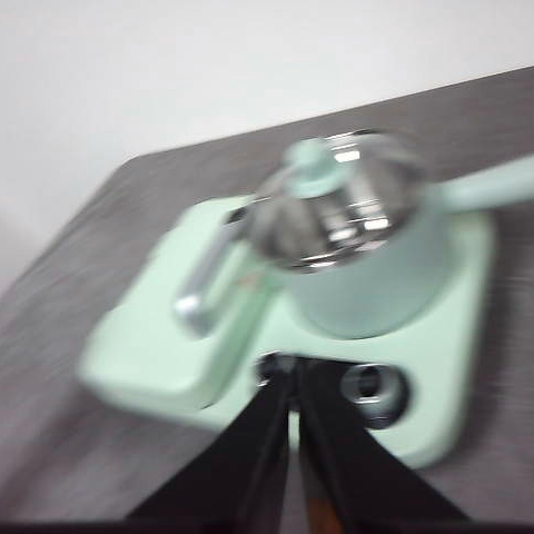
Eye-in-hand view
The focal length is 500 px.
> What's the real length of the lid seen at (345, 189), longest dimension?
(a) 3.5 inches
(b) 5.7 inches
b
